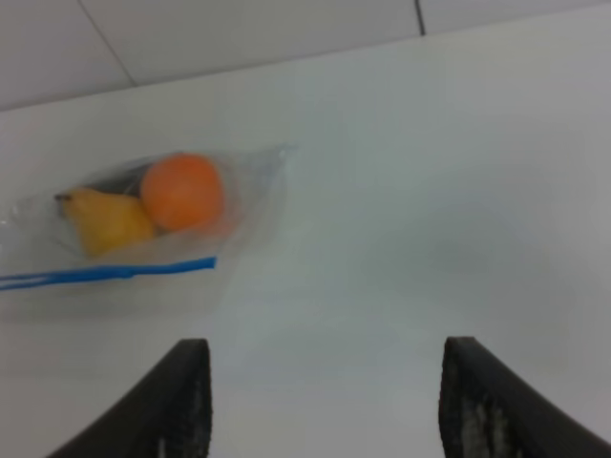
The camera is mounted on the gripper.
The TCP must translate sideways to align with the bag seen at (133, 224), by 6.1 in to the left.
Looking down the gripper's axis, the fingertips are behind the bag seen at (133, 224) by 14.9 in.
